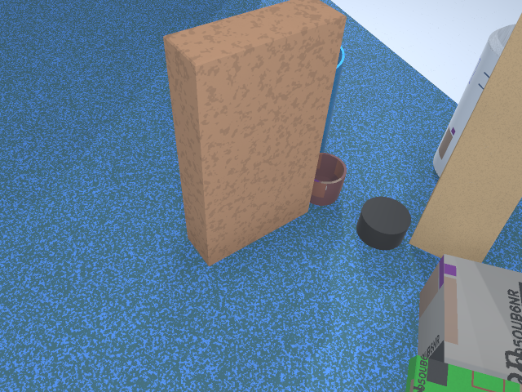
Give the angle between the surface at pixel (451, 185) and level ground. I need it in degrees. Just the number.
70
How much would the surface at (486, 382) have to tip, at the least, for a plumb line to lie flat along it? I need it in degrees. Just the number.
76
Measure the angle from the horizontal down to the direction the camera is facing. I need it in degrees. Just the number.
48
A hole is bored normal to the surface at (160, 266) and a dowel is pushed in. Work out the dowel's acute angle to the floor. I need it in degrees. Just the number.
90
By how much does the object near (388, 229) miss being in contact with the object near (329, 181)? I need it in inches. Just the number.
1
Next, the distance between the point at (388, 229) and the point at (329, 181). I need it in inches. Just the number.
3
